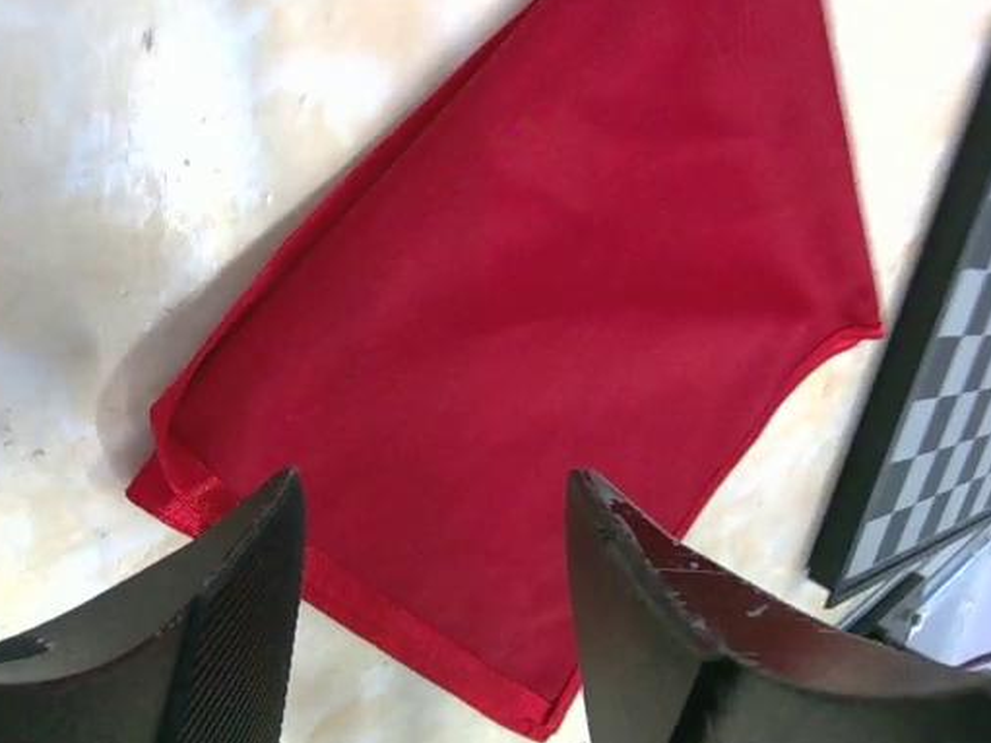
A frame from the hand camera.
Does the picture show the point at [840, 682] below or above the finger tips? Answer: Below.
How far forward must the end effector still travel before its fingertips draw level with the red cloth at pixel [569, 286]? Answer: About 3.8 in.
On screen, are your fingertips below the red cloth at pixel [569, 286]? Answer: Yes.
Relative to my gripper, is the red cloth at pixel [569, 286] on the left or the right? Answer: Right.
